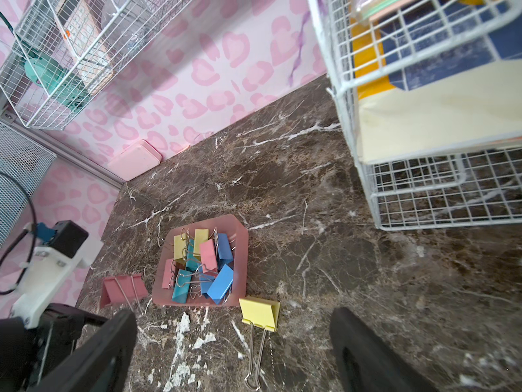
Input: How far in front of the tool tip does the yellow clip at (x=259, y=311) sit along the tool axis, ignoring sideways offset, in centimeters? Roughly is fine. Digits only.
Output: 13
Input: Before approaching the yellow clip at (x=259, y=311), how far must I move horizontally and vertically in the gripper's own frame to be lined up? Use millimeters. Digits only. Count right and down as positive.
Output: [37, 164]
